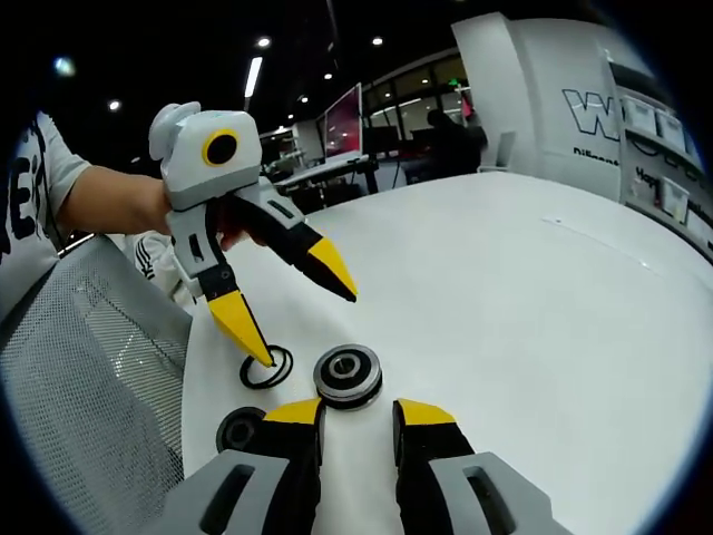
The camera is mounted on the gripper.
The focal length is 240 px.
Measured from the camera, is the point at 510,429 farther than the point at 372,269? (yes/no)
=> No.
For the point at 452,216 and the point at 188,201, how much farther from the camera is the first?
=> Roughly 26.6 cm.
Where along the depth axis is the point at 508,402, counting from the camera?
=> It's about 10.8 cm away.
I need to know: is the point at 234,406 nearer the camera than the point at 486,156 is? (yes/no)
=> Yes.
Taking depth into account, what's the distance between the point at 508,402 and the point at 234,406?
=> Roughly 18.5 cm in a straight line.
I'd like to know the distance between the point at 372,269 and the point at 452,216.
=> I get 21.8 cm.
